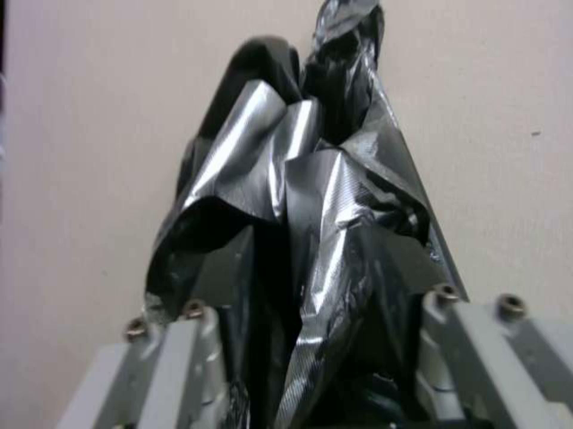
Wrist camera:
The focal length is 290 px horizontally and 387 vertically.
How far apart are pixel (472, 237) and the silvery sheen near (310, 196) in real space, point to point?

19.7cm

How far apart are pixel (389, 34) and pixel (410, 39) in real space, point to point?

1.9cm

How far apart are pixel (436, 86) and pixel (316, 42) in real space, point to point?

11.3cm

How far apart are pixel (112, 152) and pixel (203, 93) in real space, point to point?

16.6cm

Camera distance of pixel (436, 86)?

25.3cm

